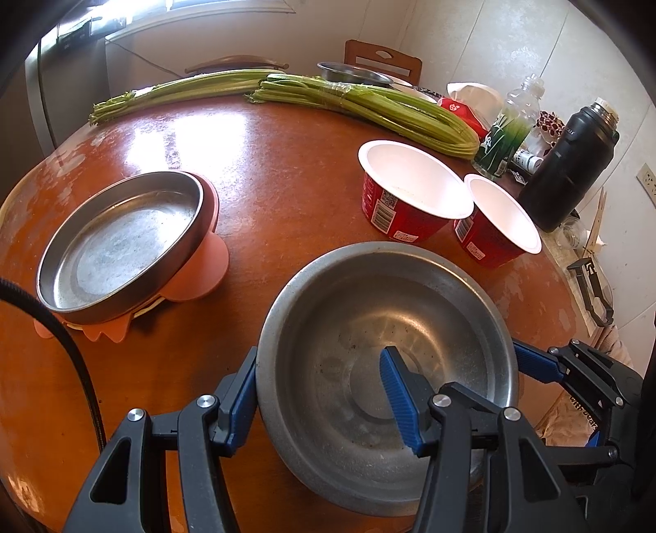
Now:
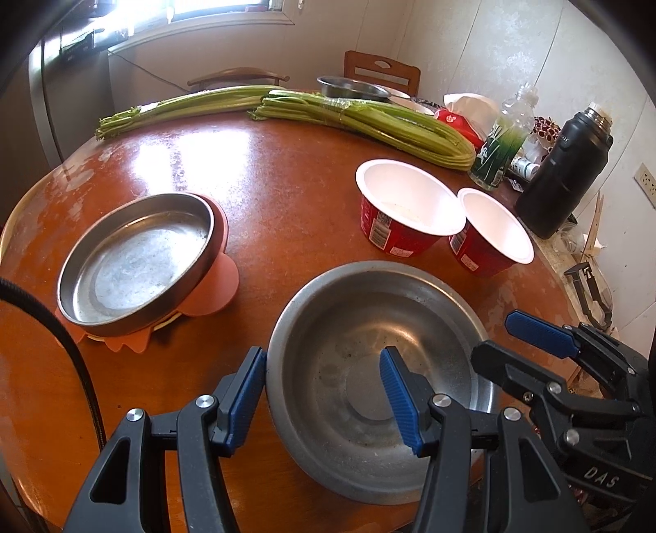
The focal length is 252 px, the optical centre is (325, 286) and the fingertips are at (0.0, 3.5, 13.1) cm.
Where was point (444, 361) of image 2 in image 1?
[457, 353]
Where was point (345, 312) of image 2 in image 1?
[347, 298]
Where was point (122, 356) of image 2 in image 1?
[101, 345]
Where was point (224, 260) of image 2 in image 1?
[213, 240]
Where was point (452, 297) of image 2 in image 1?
[466, 283]
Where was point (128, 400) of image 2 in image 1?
[110, 395]
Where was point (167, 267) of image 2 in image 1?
[152, 248]
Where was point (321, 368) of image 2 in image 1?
[322, 361]
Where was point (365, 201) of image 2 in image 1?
[368, 180]
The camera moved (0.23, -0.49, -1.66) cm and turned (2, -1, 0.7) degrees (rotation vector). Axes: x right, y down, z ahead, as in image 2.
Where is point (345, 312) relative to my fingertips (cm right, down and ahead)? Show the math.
Same point in image 1: (347, 298)
Lens distortion: small
Corrected for the turn = (347, 298) rotated by (-2, 1, -0.7) degrees = (352, 307)
Disparity in x = 352 - 345 = 7 px, too small to triangulate
Depth ≈ 16.4 cm
Right of the camera = (x - centre x) · depth / focal length = (345 - 325) · 16.4 / 252 = 1.3 cm
Down from the camera = (y - centre y) · depth / focal length = (312 - 286) · 16.4 / 252 = 1.7 cm
From the fingertips = (right, down, depth) - fingertips = (1.3, 1.7, 16.4) - (0.0, 3.5, 13.1) = (1.3, -1.8, 3.3) cm
Would closing now pinch that exact spot? no
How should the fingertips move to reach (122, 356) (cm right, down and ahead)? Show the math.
Same point in image 1: (101, 345)
Lens distortion: too large to triangulate
Depth ≈ 13.5 cm
Right of the camera ≈ -14.9 cm
Down from the camera ≈ 5.1 cm
From the fingertips = (right, down, depth) - fingertips = (-14.9, 5.1, 13.5) - (0.0, 3.5, 13.1) = (-14.9, 1.6, 0.4) cm
Would closing now pinch that exact spot? no
